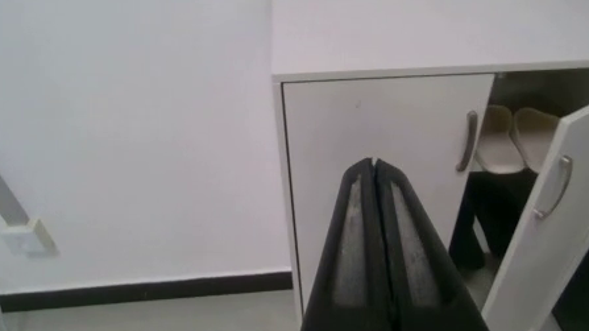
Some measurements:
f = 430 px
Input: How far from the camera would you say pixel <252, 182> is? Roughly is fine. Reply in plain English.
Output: The camera is separated from pixel <252, 182> by 93 centimetres.
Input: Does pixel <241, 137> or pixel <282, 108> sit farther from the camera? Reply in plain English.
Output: Of pixel <241, 137> and pixel <282, 108>, the more distant from the viewpoint is pixel <241, 137>.
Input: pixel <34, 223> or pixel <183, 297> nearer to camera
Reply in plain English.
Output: Between pixel <183, 297> and pixel <34, 223>, the nearer to the camera turns out to be pixel <34, 223>.
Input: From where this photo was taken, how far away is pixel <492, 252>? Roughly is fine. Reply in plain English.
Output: From where the picture was taken, pixel <492, 252> is about 80 centimetres away.
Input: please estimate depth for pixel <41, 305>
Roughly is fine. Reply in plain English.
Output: The distance between the lens and pixel <41, 305> is 115 centimetres.
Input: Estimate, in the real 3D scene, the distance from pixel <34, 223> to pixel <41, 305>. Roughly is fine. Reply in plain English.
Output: In the real scene, pixel <34, 223> and pixel <41, 305> are separated by 31 centimetres, point to point.
